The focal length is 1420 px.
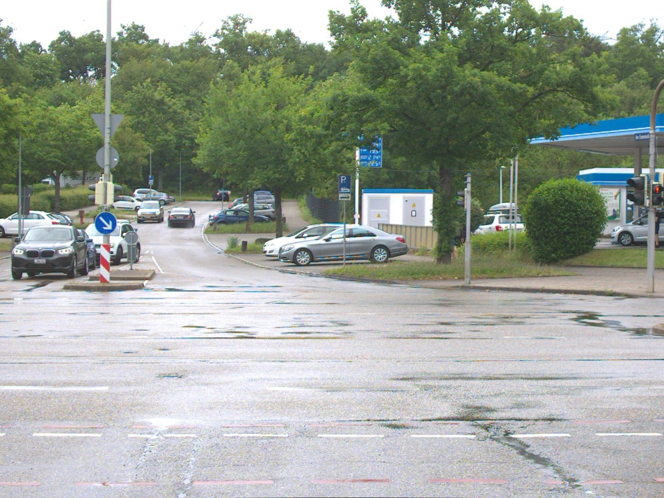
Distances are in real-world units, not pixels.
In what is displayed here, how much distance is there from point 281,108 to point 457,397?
56660 mm

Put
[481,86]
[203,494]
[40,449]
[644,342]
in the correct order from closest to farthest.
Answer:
[203,494], [40,449], [644,342], [481,86]

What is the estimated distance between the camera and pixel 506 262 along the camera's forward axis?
44784mm

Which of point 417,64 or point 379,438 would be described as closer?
point 379,438

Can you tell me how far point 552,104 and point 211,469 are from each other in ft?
118

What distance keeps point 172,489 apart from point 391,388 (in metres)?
5.87

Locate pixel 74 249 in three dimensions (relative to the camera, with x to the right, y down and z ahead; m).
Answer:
(-7.64, 0.01, 42.32)

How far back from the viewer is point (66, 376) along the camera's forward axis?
14.5 meters

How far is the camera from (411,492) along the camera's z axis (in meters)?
8.38

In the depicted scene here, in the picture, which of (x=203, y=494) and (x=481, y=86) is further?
(x=481, y=86)

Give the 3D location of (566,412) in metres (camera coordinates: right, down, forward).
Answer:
(2.02, 1.40, 12.22)

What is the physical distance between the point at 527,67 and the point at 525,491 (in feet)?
119

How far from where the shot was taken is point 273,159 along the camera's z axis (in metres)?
67.9

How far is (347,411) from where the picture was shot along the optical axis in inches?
481

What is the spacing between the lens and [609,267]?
45872 mm

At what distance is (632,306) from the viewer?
97.6 ft

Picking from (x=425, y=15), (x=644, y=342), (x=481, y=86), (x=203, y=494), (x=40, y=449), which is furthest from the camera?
(x=425, y=15)

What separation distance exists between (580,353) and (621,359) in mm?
775

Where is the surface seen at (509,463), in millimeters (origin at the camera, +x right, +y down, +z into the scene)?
(1192, 1431, 9529)

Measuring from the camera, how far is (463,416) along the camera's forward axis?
1211 centimetres

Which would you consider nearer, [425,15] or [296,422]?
[296,422]

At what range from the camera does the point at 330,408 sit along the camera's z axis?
1234 centimetres

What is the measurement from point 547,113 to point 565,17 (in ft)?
10.8
